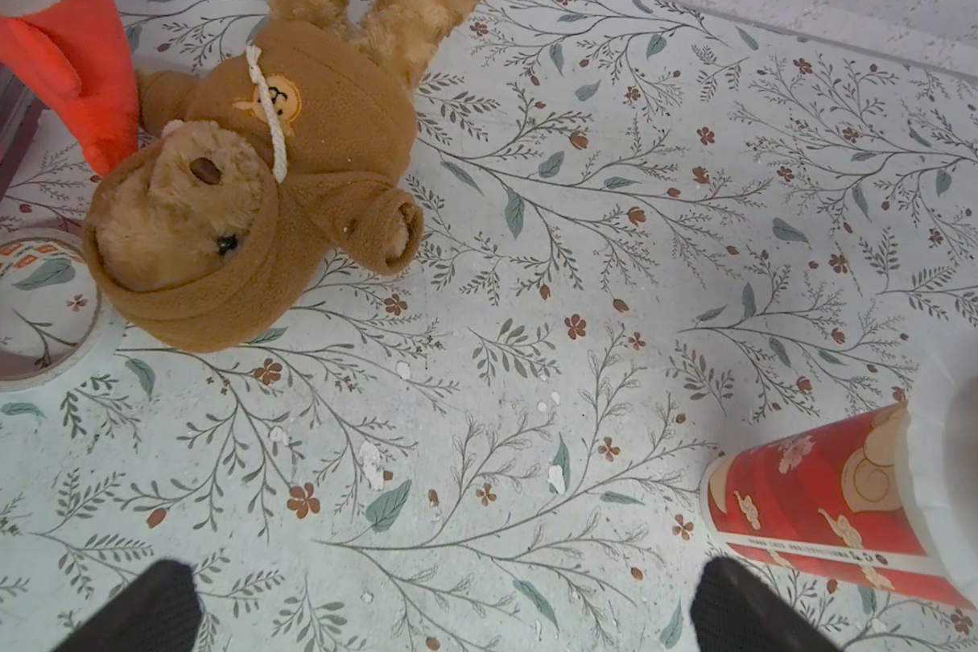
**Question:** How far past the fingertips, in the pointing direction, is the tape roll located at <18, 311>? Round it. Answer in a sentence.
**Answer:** The tape roll located at <18, 311> is 22 cm ahead.

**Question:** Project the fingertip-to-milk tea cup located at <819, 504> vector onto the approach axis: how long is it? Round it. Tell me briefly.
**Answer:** 11 cm or so.

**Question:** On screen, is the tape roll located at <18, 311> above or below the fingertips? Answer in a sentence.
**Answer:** The tape roll located at <18, 311> appears above the fingertips in the picture.

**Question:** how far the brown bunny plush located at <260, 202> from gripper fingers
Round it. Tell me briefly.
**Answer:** roughly 22 cm

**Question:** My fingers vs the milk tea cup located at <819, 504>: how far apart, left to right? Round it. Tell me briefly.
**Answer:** 16 cm to the right, more or less.

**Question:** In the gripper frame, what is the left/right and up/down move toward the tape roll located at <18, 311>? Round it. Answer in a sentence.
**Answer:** To line the gripper up with the tape roll located at <18, 311> in its own frame, it should move 26 cm to the left and 7 cm down.

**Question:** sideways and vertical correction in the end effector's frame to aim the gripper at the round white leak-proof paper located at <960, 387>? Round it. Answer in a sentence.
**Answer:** The in-plane displacement from the gripper axis to the round white leak-proof paper located at <960, 387> amounts to 19 cm to the right and 4 cm down.

